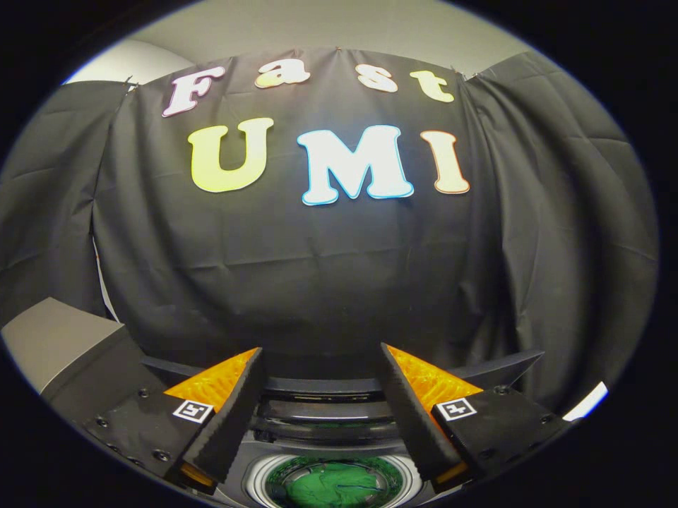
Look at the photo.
Measured from the camera, the spot at (244, 294) is 72.3 cm away.
The Euclidean distance from the spot at (469, 327) to the spot at (510, 310) measures 26.4 cm.
Judging by eye, the spot at (469, 327) is 86.3 cm from the camera.
From the lens, the spot at (510, 310) is about 64.5 cm away.
From the lens, the spot at (166, 209) is about 64.9 cm away.
From the lens, the spot at (322, 282) is about 73.9 cm away.
